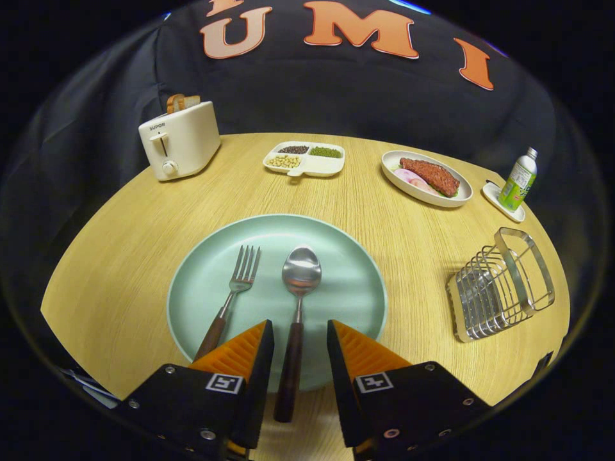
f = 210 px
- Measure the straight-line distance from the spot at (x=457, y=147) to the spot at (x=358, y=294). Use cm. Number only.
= 71.1
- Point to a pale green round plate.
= (x=193, y=291)
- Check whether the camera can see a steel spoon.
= Yep
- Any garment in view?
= Nope
